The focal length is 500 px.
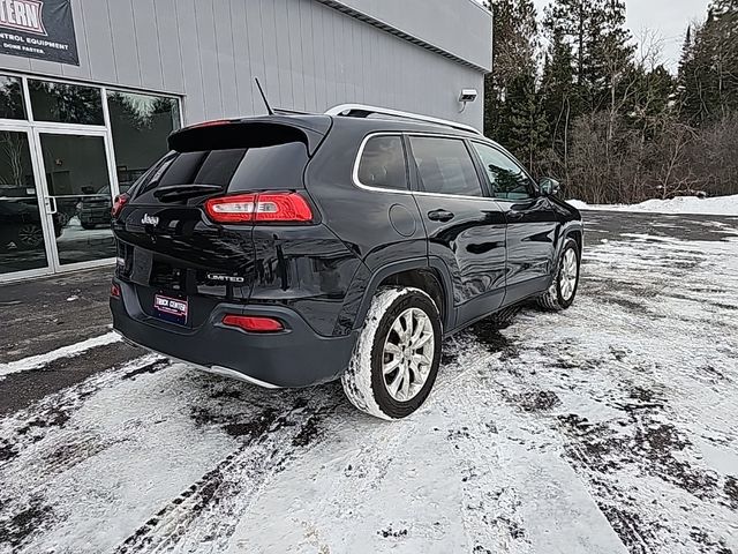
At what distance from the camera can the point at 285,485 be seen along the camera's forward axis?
2.23m

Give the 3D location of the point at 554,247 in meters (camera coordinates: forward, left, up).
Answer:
(4.45, -1.66, 0.26)

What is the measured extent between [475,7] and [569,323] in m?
16.2

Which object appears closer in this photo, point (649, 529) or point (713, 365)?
point (649, 529)

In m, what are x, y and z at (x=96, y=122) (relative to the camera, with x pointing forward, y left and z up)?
(7.76, 4.26, 2.41)

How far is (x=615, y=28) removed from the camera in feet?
98.1

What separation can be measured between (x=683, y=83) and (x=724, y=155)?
46.7 ft

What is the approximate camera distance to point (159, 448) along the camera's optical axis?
2.55 meters

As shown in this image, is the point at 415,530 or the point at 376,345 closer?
the point at 415,530

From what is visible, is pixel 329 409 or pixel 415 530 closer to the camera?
pixel 415 530

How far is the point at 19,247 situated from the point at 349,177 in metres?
6.64

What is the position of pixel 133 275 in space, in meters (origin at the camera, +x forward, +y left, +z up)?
(2.72, 1.29, 0.01)

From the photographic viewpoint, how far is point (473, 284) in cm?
331

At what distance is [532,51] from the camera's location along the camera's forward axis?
30078mm

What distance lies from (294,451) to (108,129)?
7.35 metres

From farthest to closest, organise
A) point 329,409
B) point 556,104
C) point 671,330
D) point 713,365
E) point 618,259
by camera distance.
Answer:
point 556,104
point 618,259
point 671,330
point 713,365
point 329,409

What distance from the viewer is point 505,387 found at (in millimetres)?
3166

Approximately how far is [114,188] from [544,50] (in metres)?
29.6

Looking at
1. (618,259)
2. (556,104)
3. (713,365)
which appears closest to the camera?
(713,365)

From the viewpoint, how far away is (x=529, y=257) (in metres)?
4.03

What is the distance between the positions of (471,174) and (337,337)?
5.65 feet

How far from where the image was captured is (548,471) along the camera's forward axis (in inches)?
90.0

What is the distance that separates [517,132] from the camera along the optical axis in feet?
87.7
